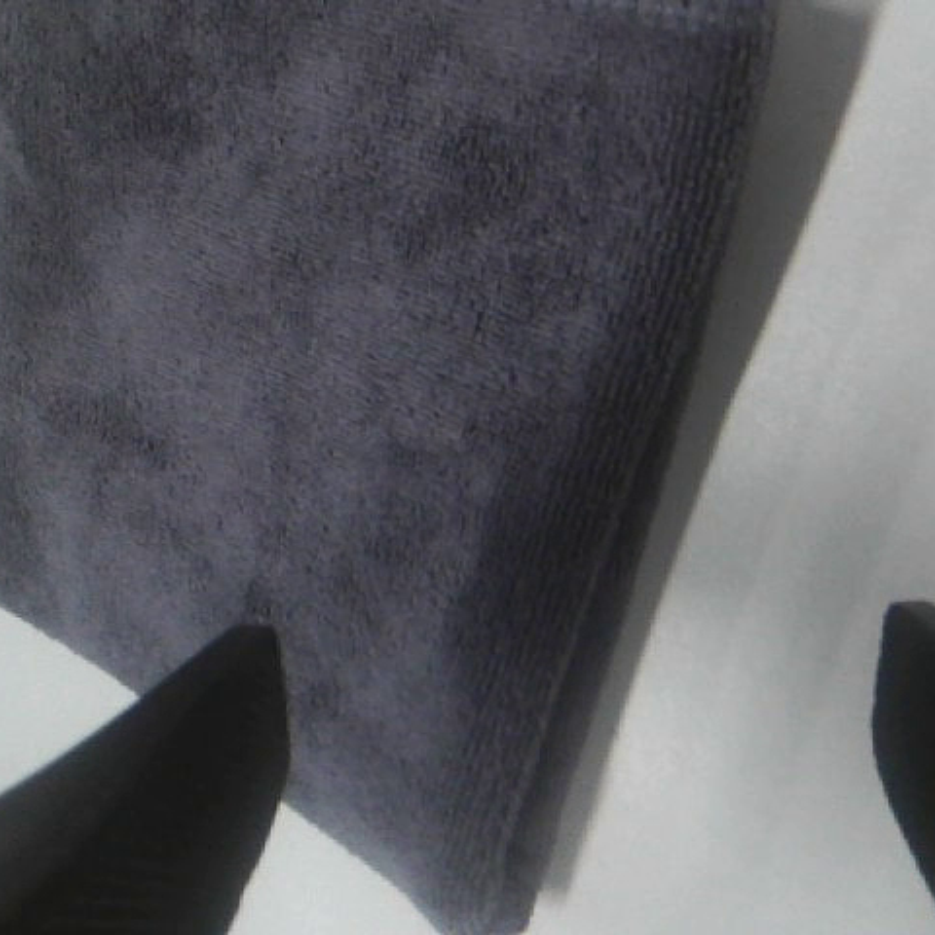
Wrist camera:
**Question:** gripper to the charcoal-grey towel @ (347, 271): go left or go right?
A) right
B) left
**Answer:** B) left

**Question:** Would the hand remain short of the charcoal-grey towel @ (347, 271) following a 0.1 m forward move along its axis?
A) Yes
B) No
**Answer:** B) No

